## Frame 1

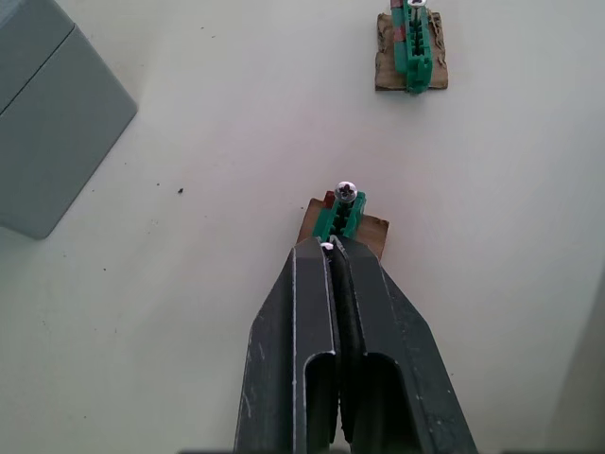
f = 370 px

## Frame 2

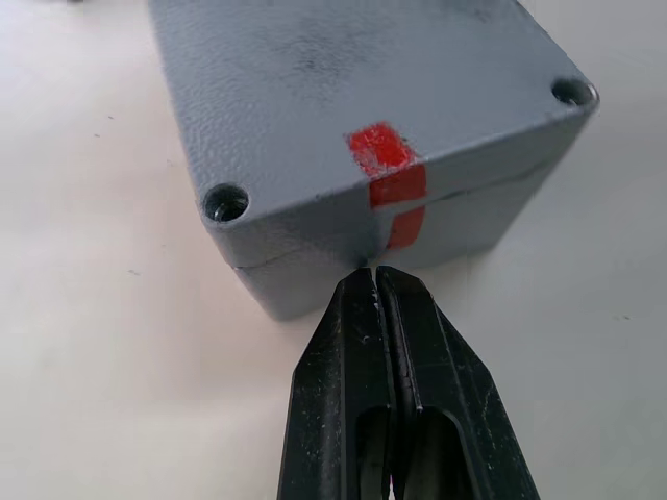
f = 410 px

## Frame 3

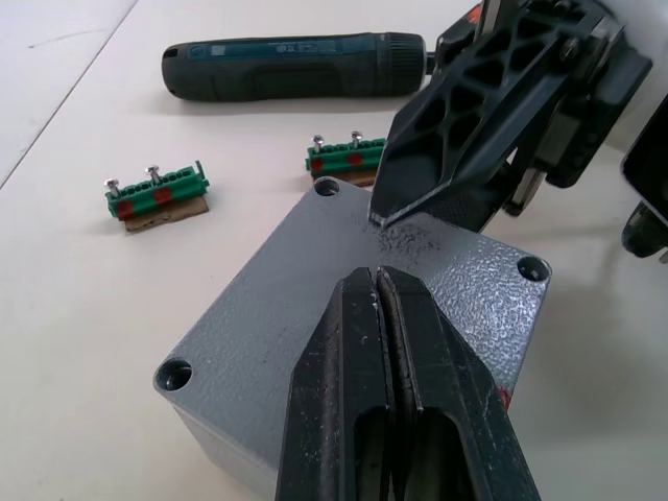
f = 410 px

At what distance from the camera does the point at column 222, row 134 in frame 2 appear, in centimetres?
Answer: 7.9 centimetres.
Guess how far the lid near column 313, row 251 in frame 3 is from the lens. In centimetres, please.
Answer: 11.7 centimetres.
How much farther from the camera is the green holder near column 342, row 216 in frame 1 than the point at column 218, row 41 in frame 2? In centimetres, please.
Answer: 2.4 centimetres.
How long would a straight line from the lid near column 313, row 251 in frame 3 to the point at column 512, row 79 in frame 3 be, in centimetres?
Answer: 6.8 centimetres.
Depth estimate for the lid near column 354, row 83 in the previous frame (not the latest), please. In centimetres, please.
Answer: 8.3 centimetres.
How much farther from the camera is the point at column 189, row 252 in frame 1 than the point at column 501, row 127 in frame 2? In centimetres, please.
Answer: 6.2 centimetres.
